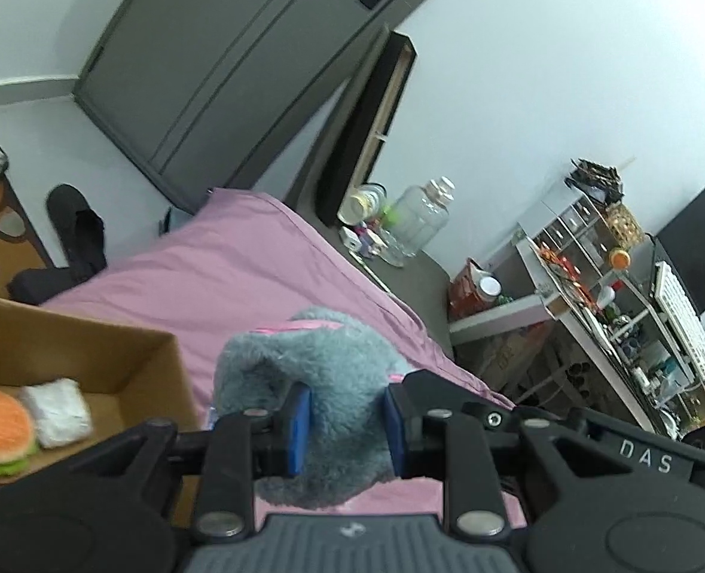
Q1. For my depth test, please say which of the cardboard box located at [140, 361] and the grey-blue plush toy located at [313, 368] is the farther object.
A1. The cardboard box.

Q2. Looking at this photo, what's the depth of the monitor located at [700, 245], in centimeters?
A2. Roughly 102.3 centimeters.

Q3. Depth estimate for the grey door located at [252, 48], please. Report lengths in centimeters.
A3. Roughly 113.0 centimeters.

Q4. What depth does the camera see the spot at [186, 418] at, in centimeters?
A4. Roughly 25.5 centimeters.

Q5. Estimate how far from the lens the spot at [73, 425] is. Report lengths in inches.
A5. Roughly 9.4 inches.

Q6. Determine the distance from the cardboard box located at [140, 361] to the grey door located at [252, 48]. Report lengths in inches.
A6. Roughly 44.4 inches.

